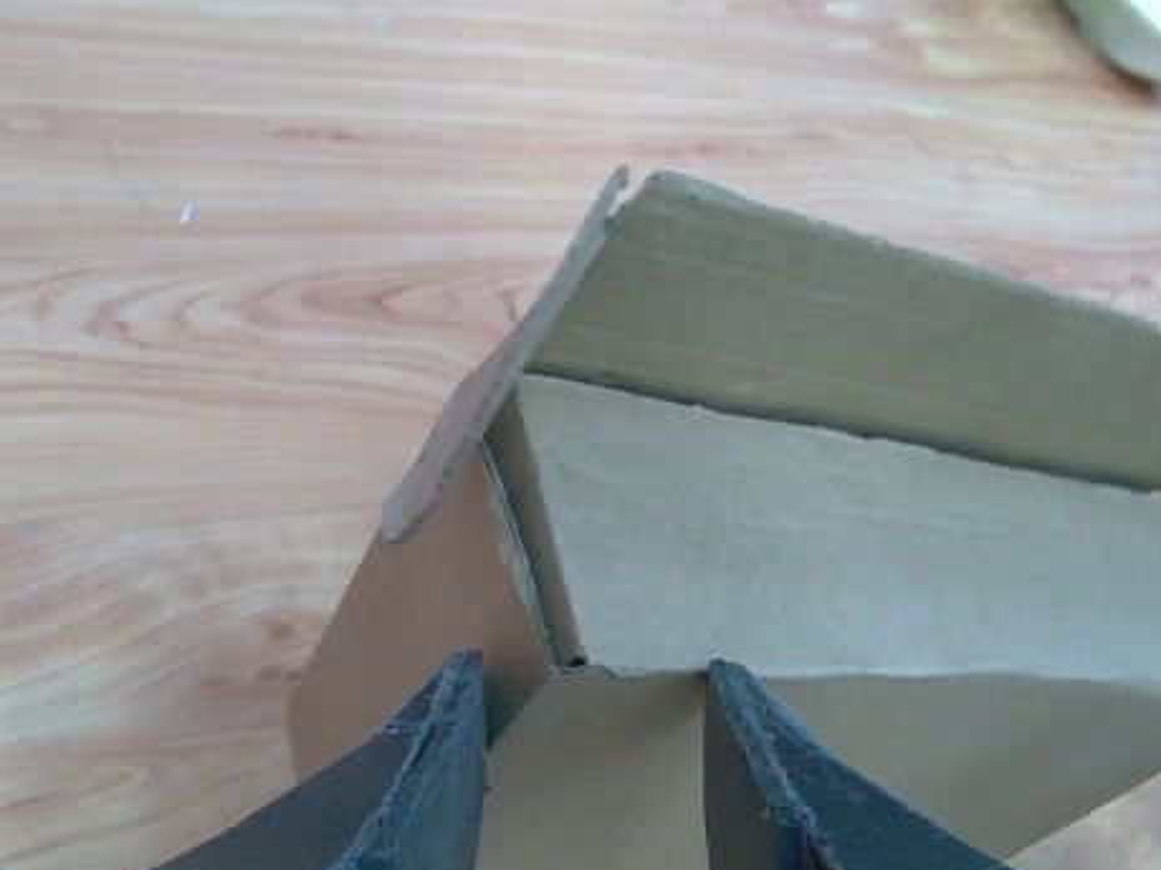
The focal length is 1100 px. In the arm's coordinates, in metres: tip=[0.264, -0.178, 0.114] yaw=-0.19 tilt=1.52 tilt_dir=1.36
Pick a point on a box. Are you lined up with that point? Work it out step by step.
Box: at (818, 461)
Spot straight below the gripper: (593, 682)
Offset right in the picture ≈ 0.037 m
Offset up in the picture ≈ 0.046 m
Picture right, in the arm's axes = (cos(yaw), sin(yaw)) = (cos(-0.19), sin(-0.19)) = (0.982, -0.189)
Picture up, in the arm's axes = (-sin(yaw), cos(yaw)) = (0.189, 0.982)
Move = offset right · picture right + offset up · picture up = 0.037 · (0.982, -0.189) + 0.046 · (0.189, 0.982) = (0.045, 0.038) m
New position = tip + move = (0.264, -0.178) + (0.045, 0.038) = (0.309, -0.140) m
Distance to move = √(0.045² + 0.038²) = 0.059 m
Lined up (within 0.02 m)? 0.059 ≥ 0.02, so no
